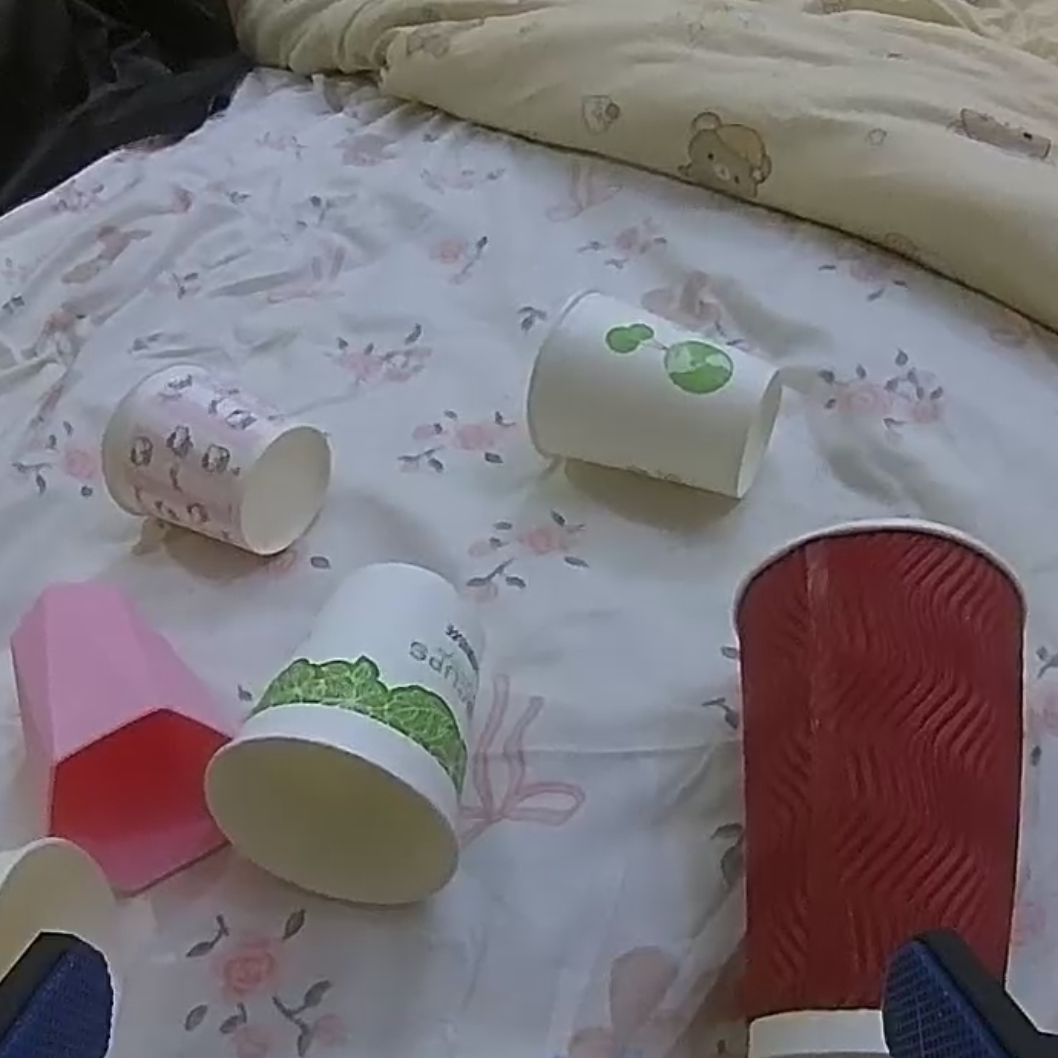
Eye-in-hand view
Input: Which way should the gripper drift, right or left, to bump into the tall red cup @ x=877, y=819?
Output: Right
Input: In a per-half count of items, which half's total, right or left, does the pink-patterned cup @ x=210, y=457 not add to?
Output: Right
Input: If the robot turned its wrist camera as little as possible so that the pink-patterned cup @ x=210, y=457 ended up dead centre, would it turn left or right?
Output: Left
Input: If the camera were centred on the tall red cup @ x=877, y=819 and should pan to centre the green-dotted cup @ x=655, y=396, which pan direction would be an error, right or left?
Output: Right
